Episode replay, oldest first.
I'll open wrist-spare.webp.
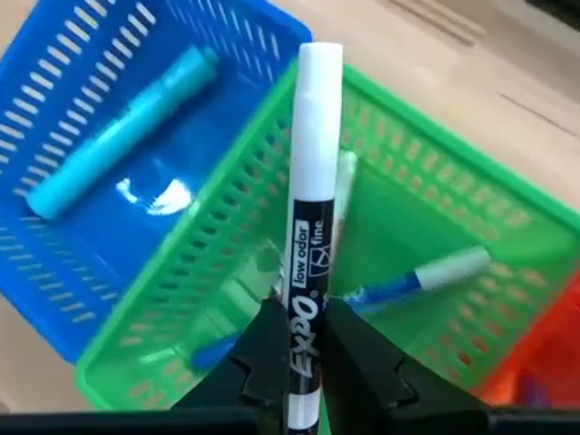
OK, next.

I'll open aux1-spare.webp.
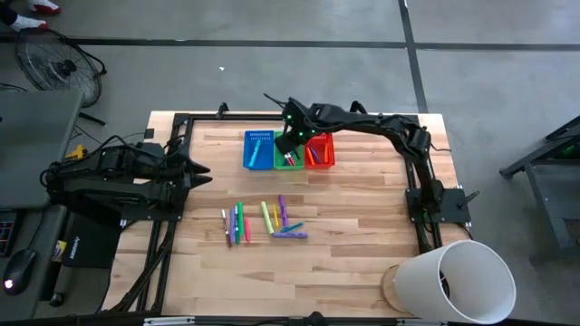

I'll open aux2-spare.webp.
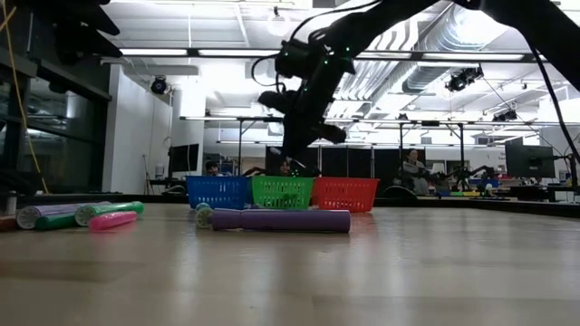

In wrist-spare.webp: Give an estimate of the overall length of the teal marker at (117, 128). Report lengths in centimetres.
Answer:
12.1
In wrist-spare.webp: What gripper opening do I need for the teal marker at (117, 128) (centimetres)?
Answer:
1.5
